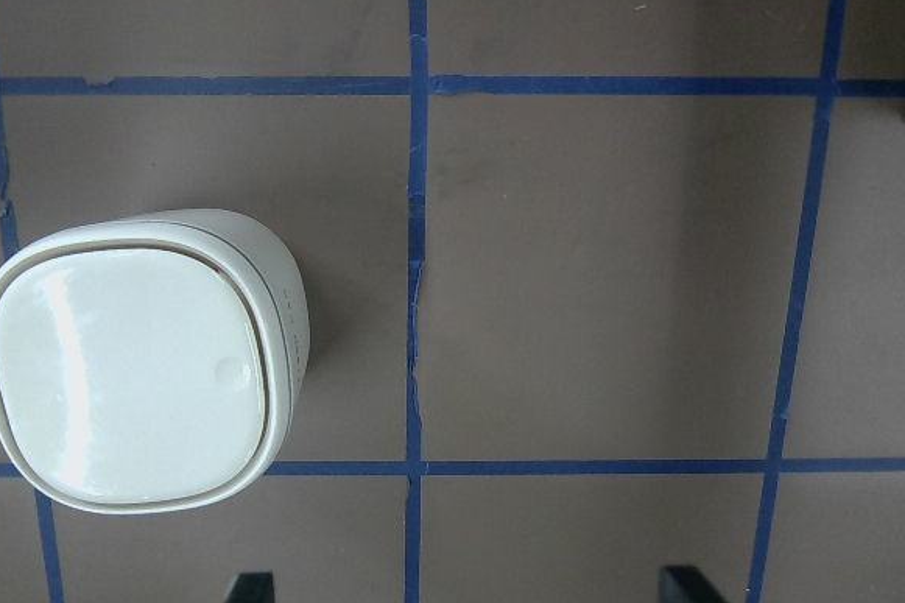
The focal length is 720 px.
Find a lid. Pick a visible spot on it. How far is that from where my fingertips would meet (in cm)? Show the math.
Where the fingertips would meet: pixel (464, 597), depth ~ 16.0 cm
Lid: pixel (128, 354), depth ~ 31.0 cm
Forward = object depth - fingertip depth = 31.0 - 16.0 = 15.0 cm
Right of the fingertips ~ -13.4 cm
Down from the fingertips ~ -4.8 cm
Straight-line distance = sqrt(forward**2 + right**2 + down**2) = sqrt(15.0**2 + (-13.4)**2 + (-4.8)**2) = 20.7 cm
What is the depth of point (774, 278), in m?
0.448
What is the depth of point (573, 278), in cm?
44.6
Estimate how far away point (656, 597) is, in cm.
50.5
